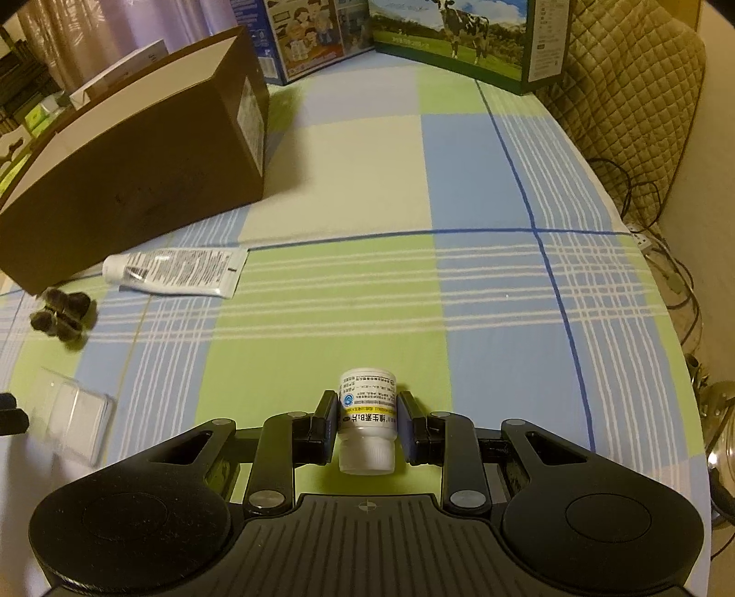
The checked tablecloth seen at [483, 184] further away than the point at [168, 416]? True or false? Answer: True.
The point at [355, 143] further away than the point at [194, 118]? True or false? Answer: True.
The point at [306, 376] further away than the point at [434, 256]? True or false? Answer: False.
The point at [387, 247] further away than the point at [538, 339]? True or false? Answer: True.
